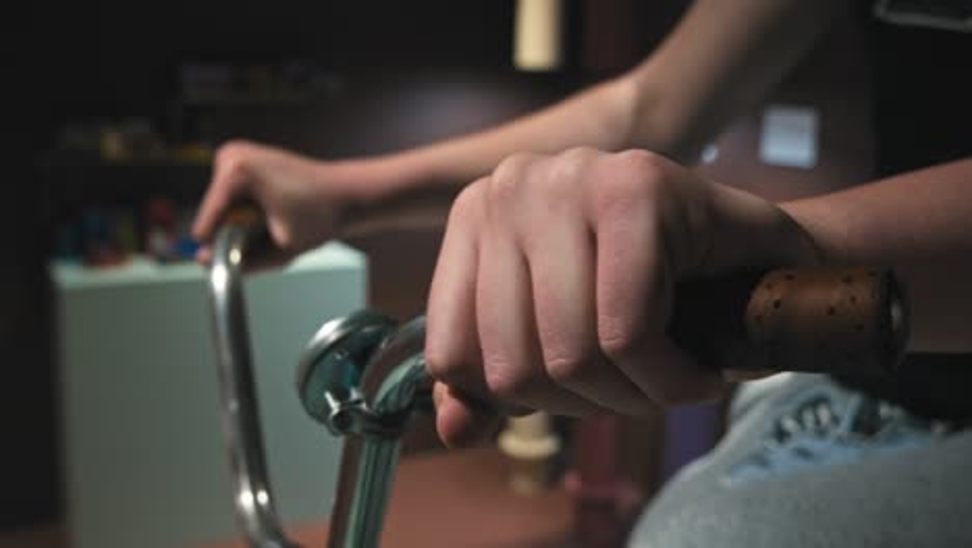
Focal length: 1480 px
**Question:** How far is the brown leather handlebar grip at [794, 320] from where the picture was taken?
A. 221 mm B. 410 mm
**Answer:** B

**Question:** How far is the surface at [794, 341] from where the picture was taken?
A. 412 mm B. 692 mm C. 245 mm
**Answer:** A

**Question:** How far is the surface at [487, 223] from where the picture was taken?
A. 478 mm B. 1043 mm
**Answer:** A

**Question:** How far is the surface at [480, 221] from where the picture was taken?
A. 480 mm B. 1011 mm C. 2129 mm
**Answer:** A

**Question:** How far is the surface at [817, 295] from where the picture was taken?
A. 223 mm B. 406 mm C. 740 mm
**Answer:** B

